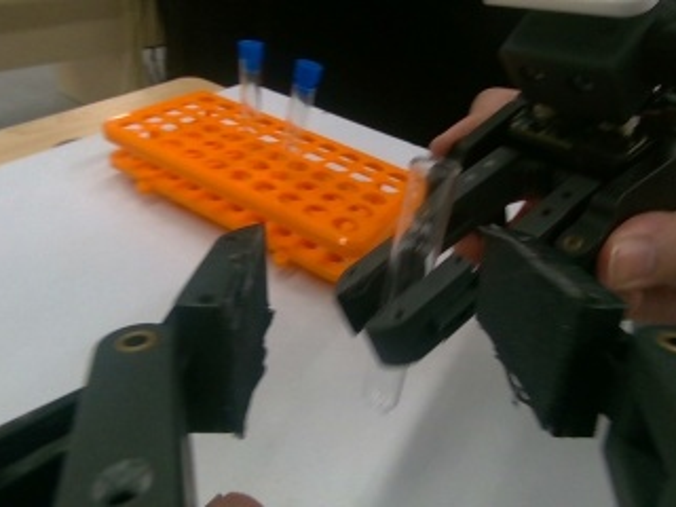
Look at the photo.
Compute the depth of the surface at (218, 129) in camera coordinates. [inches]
The camera is 15.4 inches from the surface at (218, 129).
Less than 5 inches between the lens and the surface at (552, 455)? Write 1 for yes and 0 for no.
0
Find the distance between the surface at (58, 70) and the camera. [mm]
Depth: 1978 millimeters.
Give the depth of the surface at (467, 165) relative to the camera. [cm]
Somewhere near 18.2 centimeters.
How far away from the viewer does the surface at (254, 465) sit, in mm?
Its depth is about 221 millimeters.
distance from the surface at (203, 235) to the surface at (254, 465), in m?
Around 0.185 meters.
